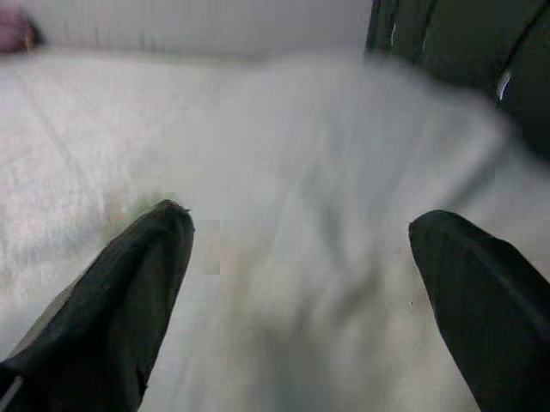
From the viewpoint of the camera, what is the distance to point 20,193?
0.478 meters

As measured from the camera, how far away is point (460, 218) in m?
0.093

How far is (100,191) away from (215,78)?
456 mm

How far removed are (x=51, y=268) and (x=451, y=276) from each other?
1.265 feet

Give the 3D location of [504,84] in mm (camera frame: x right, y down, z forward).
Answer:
(217, -114, 333)

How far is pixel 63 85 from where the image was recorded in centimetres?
84.7

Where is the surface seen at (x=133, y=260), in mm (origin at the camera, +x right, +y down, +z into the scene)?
(-28, 11, 69)

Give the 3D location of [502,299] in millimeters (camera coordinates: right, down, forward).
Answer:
(43, 18, 67)

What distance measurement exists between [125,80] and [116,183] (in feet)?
1.560

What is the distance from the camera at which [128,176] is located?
50.9 cm

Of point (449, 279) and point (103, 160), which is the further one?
point (103, 160)

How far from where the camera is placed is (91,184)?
19.81 inches

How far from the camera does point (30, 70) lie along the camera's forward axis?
0.906m

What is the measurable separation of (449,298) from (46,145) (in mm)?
718

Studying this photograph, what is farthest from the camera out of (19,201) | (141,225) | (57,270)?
(19,201)

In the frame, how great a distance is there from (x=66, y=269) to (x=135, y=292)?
1.142 feet

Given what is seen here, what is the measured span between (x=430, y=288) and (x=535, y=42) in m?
0.324

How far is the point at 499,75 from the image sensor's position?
34.5cm

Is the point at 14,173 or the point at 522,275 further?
the point at 14,173

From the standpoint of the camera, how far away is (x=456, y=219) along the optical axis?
0.093 metres

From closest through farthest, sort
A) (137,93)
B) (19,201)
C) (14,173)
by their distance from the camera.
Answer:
(19,201) < (14,173) < (137,93)

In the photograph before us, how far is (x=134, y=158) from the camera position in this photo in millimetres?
562

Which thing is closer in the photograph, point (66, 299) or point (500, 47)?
point (66, 299)
